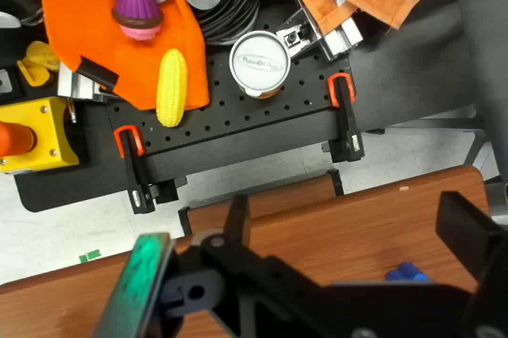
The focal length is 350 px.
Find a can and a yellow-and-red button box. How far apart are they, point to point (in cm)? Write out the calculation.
Can: pixel (260, 63), depth ≈ 38.2 cm
Yellow-and-red button box: pixel (32, 135), depth ≈ 39.4 cm
Difference in the image plane ≈ 27.1 cm
Depth difference = 39.4 − 38.2 = 1.2 cm
Distance = √(difference in the image plane² + depth difference²) = √(27.1² + 1.2²) = 27.1 cm
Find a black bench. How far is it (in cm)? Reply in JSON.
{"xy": [245, 150], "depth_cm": 44.5}
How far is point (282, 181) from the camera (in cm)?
114.7
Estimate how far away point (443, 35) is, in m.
0.433
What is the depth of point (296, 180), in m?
1.148
